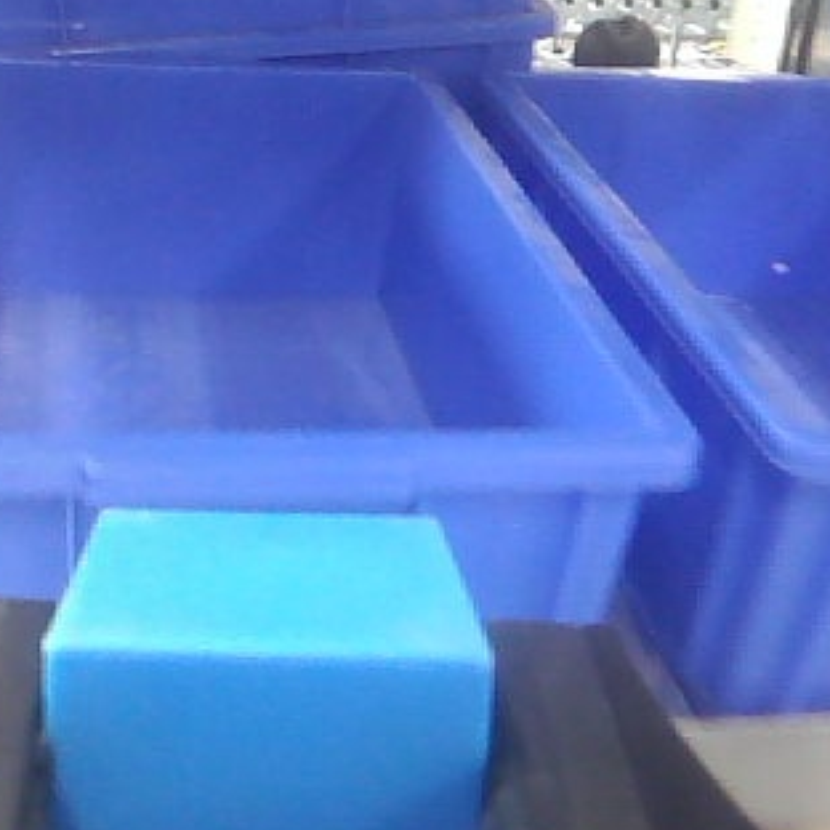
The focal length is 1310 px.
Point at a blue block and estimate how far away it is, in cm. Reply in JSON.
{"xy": [267, 722], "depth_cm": 9.8}
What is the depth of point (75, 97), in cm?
87.2
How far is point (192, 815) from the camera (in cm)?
10.1
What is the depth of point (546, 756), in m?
0.092
